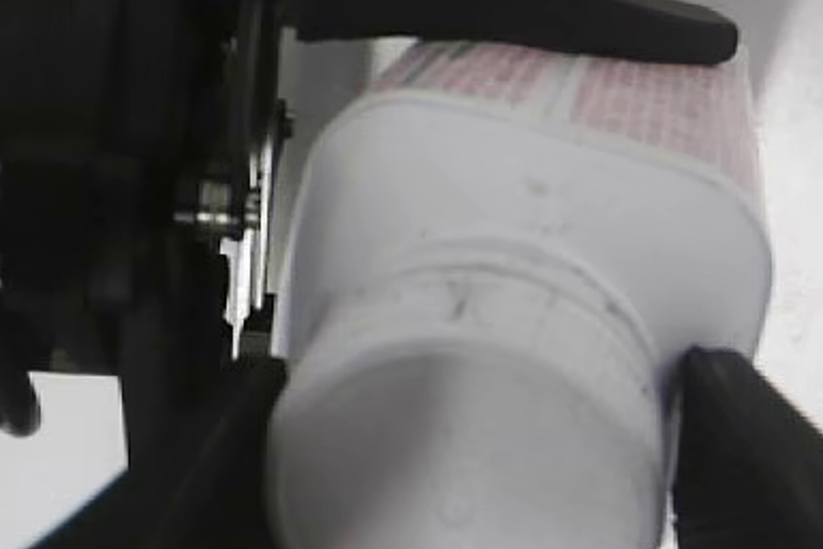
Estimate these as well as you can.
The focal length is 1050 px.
the cap @ <462, 488> L-R distance from jaws: 0.3 centimeters left
sensor-to-cap @ <462, 488> distance: 9.5 centimeters
